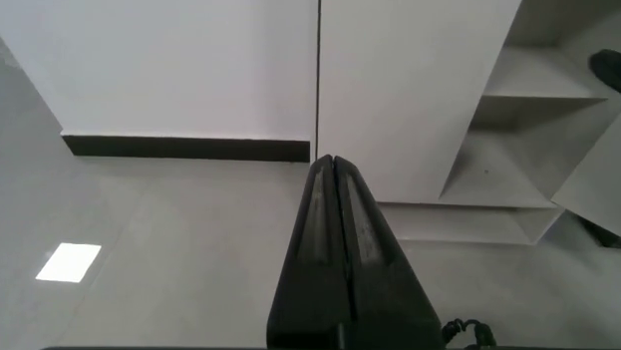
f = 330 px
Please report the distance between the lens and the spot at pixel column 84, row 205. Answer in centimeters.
about 75.3 cm

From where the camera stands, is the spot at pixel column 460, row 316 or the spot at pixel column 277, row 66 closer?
the spot at pixel column 460, row 316

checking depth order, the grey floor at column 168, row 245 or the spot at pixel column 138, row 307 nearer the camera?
the spot at pixel column 138, row 307

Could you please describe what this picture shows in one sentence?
A black gripper points towards a white cabinet with its shelves exposed on the right, standing on a smooth grey floor.

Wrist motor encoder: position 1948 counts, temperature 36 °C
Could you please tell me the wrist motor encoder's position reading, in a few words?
1948 counts

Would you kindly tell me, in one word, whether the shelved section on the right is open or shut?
Open

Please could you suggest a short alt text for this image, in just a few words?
Black gripper facing a white cabinet

